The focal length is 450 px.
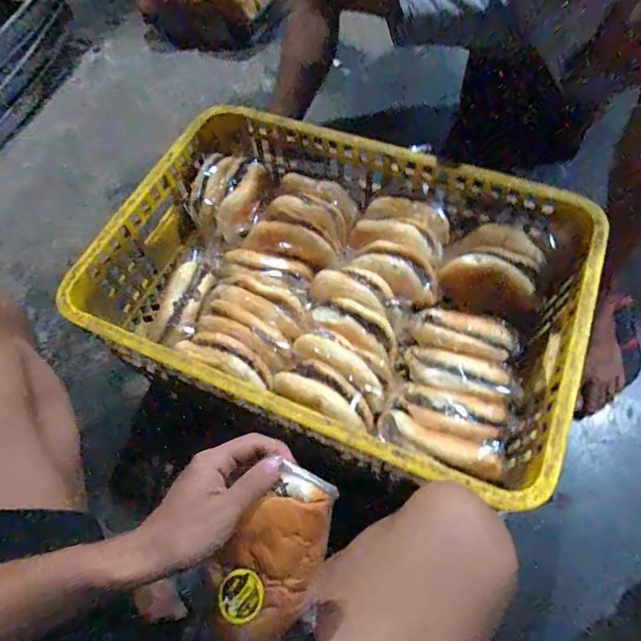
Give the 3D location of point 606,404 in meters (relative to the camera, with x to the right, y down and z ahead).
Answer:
(0.491, 0.144, 0.780)

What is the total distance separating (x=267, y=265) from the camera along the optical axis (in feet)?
2.266

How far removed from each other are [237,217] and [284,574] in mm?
568

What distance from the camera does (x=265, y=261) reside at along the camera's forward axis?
2.271ft

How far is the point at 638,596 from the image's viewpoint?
0.647 metres

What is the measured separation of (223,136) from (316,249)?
24.0 cm

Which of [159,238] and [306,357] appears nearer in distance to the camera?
[306,357]

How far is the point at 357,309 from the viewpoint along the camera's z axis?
2.130ft

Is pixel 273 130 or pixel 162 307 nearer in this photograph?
pixel 162 307

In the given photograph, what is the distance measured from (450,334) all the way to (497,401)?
4.10 inches

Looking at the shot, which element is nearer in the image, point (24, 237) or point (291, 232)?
point (291, 232)

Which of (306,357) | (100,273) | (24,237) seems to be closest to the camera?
(306,357)

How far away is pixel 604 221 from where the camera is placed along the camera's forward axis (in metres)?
0.606

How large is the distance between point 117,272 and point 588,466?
81.5 cm

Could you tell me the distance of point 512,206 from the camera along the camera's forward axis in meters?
0.667

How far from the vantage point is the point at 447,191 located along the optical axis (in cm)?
69.1

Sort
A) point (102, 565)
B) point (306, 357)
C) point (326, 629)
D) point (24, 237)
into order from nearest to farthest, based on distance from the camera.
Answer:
point (102, 565), point (326, 629), point (306, 357), point (24, 237)

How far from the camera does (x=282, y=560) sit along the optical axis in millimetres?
310

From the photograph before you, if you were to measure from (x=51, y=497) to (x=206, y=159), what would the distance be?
1.746 feet

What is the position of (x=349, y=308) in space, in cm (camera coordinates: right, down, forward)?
(4.1, -1.7, 65.6)

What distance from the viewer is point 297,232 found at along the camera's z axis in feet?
2.388

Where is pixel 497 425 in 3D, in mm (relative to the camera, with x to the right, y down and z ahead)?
(217, 129, 557)

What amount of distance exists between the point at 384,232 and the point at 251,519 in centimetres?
50.5
